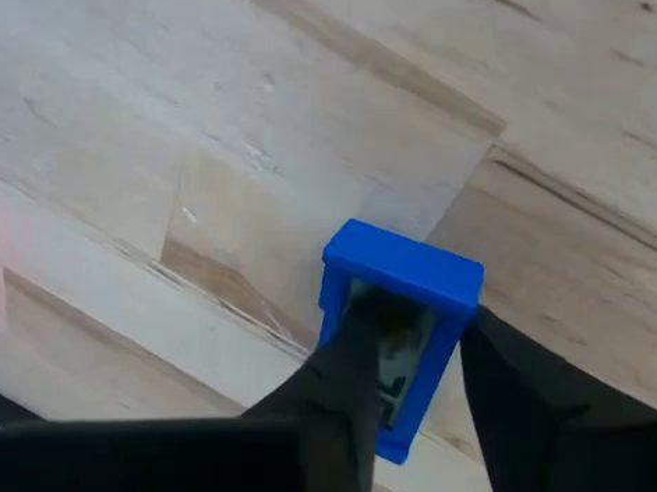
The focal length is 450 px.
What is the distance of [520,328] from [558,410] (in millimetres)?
30

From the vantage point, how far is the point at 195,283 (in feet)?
0.33

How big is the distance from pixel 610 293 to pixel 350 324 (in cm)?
5.0

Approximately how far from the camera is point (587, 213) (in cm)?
7.1

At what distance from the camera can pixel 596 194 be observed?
0.225ft

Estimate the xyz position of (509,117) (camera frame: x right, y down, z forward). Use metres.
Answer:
(0.028, -0.020, 0.067)

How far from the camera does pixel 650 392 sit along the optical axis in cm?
8.5

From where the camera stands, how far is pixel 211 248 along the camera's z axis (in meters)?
0.09

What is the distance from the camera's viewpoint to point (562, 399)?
0.06m

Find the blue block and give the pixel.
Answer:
[396,329]

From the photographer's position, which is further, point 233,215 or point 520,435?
point 233,215

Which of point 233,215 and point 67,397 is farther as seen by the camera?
point 67,397

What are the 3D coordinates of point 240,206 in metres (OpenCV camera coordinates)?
(-0.016, -0.007, 0.087)

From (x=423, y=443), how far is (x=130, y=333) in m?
0.08

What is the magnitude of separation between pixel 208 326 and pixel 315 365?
4.1 cm

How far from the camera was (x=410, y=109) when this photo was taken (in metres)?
0.07

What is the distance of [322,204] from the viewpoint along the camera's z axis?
8.3cm

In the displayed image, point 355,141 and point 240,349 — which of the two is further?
point 240,349
